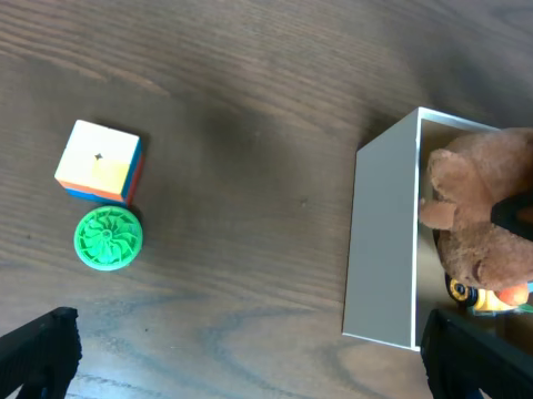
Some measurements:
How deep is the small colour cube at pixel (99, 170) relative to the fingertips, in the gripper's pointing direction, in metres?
0.182
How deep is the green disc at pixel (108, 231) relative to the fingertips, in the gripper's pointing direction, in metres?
0.174
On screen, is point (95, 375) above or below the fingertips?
below
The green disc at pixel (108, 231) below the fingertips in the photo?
no
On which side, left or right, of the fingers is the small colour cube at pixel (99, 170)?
left
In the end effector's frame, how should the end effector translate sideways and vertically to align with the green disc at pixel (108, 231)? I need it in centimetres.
left: 10.9, then down: 7.5
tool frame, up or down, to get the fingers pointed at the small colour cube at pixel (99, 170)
down
